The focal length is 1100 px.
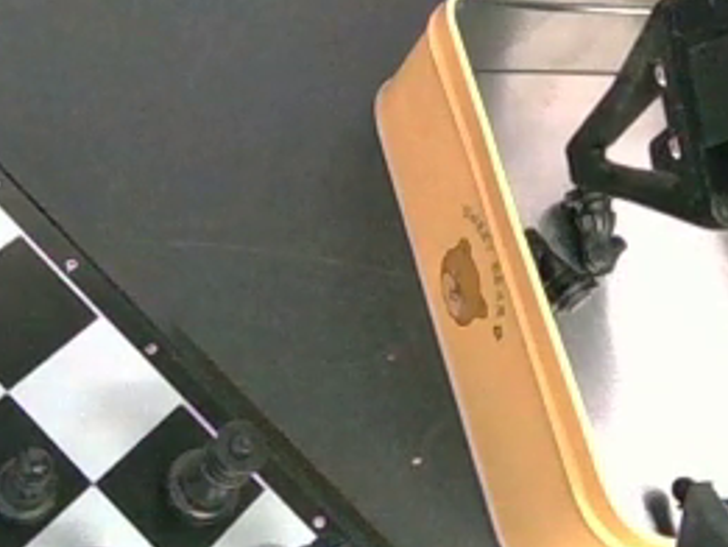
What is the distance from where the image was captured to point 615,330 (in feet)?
1.232

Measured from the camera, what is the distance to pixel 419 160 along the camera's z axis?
1.152 ft

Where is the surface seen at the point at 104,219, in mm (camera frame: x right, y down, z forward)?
(-77, -16, 322)

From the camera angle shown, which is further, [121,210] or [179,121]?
[179,121]

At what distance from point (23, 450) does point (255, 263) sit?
0.095 meters

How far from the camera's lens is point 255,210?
1.128 feet

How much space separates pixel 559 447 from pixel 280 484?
0.074 m

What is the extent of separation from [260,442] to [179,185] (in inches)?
4.41

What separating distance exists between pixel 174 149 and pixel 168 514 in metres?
0.119

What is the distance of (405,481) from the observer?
1.061 feet

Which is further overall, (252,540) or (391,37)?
(391,37)

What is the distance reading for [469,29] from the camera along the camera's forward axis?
0.369 metres

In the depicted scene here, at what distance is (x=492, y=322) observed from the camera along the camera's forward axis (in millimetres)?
321

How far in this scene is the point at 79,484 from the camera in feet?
0.888

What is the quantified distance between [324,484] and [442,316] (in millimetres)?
74

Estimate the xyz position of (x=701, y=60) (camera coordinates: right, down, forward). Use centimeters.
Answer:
(8.8, -5.6, 28.5)

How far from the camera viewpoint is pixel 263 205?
34.6 centimetres

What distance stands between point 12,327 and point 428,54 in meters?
0.152

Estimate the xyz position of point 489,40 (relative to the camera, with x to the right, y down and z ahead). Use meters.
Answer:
(0.044, -0.082, 0.379)

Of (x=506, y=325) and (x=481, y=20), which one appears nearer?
(x=506, y=325)

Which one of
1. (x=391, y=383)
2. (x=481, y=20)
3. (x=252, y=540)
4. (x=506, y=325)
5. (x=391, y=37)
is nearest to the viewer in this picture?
(x=252, y=540)

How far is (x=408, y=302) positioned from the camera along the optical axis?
1.152ft

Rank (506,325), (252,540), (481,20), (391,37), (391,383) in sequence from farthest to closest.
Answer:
(391,37) → (481,20) → (391,383) → (506,325) → (252,540)
